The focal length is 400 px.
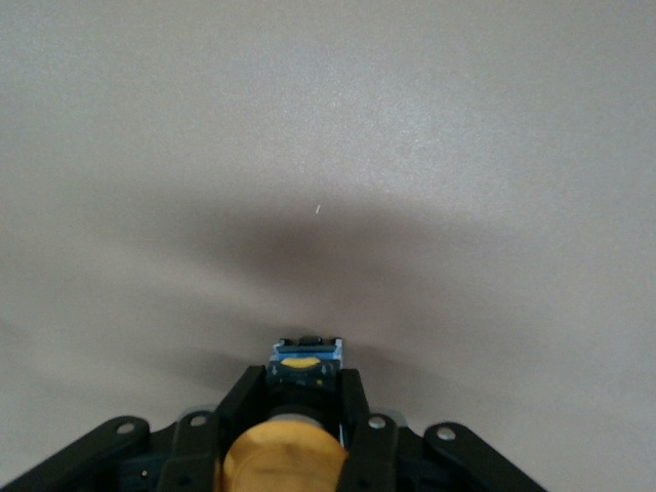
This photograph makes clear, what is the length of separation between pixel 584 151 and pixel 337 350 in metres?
0.13

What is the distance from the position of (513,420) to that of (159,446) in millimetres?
157

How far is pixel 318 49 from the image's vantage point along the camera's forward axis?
0.17 meters

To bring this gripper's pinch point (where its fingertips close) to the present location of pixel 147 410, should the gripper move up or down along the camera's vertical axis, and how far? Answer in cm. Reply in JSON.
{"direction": "down", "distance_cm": 2.0}

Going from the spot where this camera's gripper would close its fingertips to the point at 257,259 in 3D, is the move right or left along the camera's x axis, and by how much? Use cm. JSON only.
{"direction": "left", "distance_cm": 2.2}

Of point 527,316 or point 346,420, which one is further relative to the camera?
point 527,316

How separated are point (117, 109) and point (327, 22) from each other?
0.323 feet

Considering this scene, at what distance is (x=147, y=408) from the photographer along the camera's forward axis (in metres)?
0.19

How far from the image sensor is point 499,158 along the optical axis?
169 millimetres

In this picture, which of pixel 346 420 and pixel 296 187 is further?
pixel 296 187

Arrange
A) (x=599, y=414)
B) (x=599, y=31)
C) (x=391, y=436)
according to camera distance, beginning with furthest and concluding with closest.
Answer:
(x=599, y=414) > (x=599, y=31) > (x=391, y=436)

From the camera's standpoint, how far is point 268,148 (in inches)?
6.79

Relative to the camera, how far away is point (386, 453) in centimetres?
9.9

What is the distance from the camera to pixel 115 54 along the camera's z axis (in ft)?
0.56

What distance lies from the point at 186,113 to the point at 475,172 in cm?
12.8

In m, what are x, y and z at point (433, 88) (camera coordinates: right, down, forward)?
(0.043, -0.067, 0.166)

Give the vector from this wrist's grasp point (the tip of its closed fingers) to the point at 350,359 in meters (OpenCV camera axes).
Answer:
(0.020, -0.008, 0.021)

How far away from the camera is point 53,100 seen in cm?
17.3

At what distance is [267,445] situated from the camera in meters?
0.11

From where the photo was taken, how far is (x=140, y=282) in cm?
18.4

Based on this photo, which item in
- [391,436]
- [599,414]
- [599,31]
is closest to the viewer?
[391,436]

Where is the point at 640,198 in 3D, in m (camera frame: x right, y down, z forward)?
(0.133, -0.021, 0.169)

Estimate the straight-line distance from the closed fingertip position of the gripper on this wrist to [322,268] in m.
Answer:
0.05

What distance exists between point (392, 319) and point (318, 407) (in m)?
0.06

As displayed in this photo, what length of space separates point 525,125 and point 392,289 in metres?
0.09

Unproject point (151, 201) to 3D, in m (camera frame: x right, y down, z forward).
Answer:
(-0.081, -0.021, 0.178)
